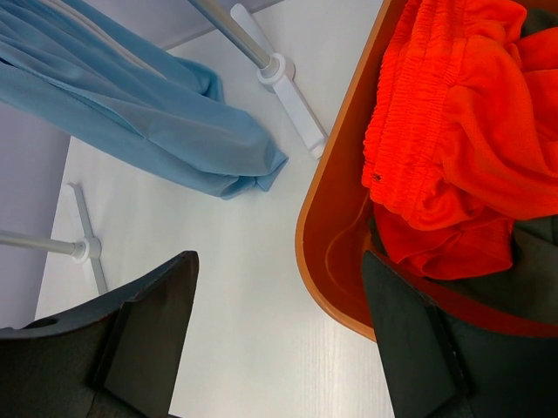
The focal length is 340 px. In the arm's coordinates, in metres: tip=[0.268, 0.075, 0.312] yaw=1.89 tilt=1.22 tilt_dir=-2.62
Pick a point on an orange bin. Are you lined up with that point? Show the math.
Orange bin: at (335, 218)
Going straight down, the gripper lands at: (405, 293)
Gap right in the image ~ -0.038 m
Gap up in the image ~ 0.069 m
Image right, in the arm's axes = (cos(yaw), sin(yaw)) = (cos(1.89), sin(1.89)) = (-0.314, 0.949)
Image up, in the arm's axes = (-sin(yaw), cos(yaw)) = (-0.949, -0.314)
Move = gap right * image right + gap up * image up = -0.038 * (-0.314, 0.949) + 0.069 * (-0.949, -0.314) = (-0.054, -0.058) m
New position = tip + move = (0.268, 0.075) + (-0.054, -0.058) = (0.214, 0.017) m
Length of the move = sqrt((-0.054)**2 + (-0.058)**2) = 0.079 m
Lined up (within 0.02 m)? 0.079 >= 0.02, so no
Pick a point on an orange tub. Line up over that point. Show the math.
Orange tub: at (327, 235)
Going straight down, the gripper lands at: (405, 293)
Gap right in the image ~ -0.045 m
Gap up in the image ~ 0.050 m
Image right, in the arm's axes = (cos(yaw), sin(yaw)) = (cos(1.89), sin(1.89)) = (-0.314, 0.949)
Image up, in the arm's axes = (-sin(yaw), cos(yaw)) = (-0.949, -0.314)
Move = gap right * image right + gap up * image up = -0.045 * (-0.314, 0.949) + 0.050 * (-0.949, -0.314) = (-0.033, -0.058) m
New position = tip + move = (0.268, 0.075) + (-0.033, -0.058) = (0.235, 0.017) m
Length of the move = sqrt((-0.033)**2 + (-0.058)**2) = 0.067 m
Lined up before moving (within 0.02 m)? 0.067 >= 0.02, so no
